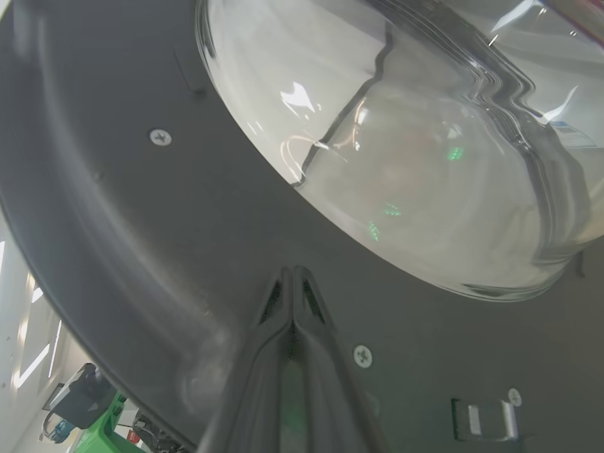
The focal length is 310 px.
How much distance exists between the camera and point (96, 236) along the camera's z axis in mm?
101

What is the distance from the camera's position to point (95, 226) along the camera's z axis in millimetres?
101

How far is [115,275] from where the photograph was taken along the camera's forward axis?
10.0 cm

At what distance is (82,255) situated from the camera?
9.9 cm
